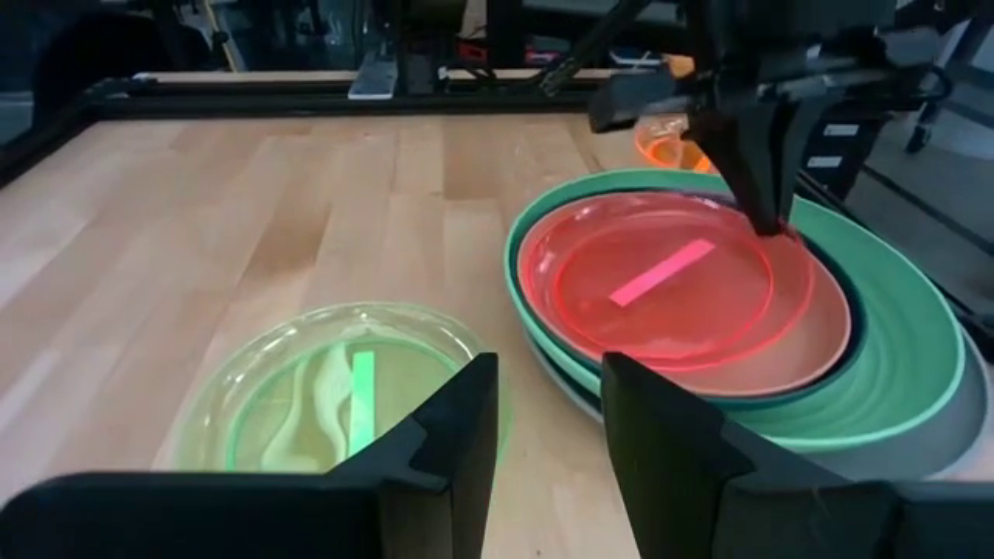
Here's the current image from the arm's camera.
<question>How far away along the pointing direction is the mint green plate at (895, 387) from the gripper fingertips, in centimeters?</question>
<answer>12.9 cm.</answer>
<question>How far does the hand need to go straight ahead to be even with the grey plate at (923, 452), in centimeters?</question>
<answer>10.3 cm.</answer>
<question>Find the gripper-frame vertical offset from the pointing axis to the grey plate at (923, 452). Use centimeters.</question>
<answer>Down by 10.3 cm.</answer>
<question>Need to align with the mint green plate at (895, 387): what's my horizontal and vertical correction, in centimeters?</question>
<answer>Right by 19.4 cm, down by 8.3 cm.</answer>
<question>How big is the sideways gap from the hand to the grey plate at (923, 452), and which way, in centimeters?</question>
<answer>Right by 19.4 cm.</answer>
